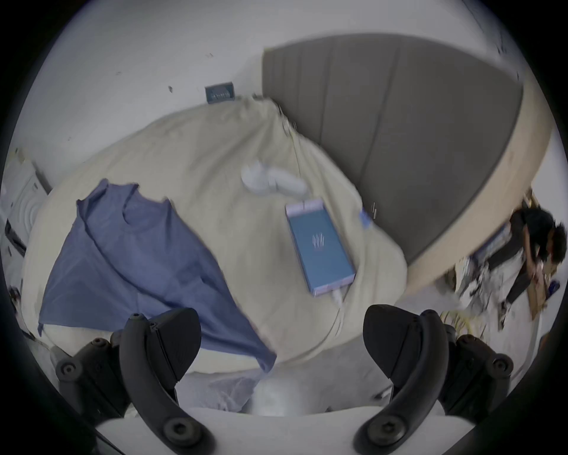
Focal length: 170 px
Seen from the camera, which is farther off, the spot at (224,129) or the spot at (169,233)?
Answer:
spot at (224,129)
In this photo, does the spot at (208,216) lie less than 10 cm from the point the shot was taken from? (yes/no)
Answer:
No
Which one is farther, camera-wise: the spot at (325,259) or the spot at (162,201)?
Answer:
spot at (162,201)
depth of the spot at (304,188)
(in centimetres) Leave out the unit.
Answer:
29.8
